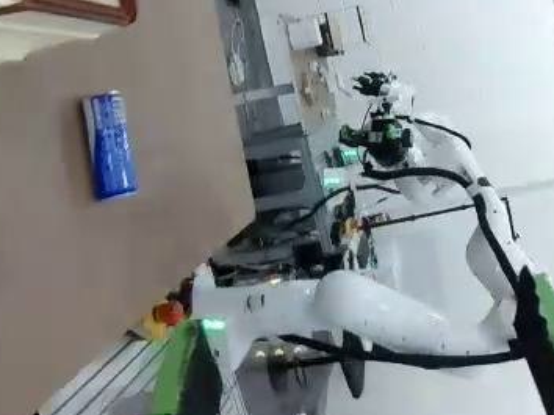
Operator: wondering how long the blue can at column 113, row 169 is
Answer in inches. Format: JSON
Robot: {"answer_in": 5.1}
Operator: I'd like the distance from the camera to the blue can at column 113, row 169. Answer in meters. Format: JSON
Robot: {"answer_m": 0.667}
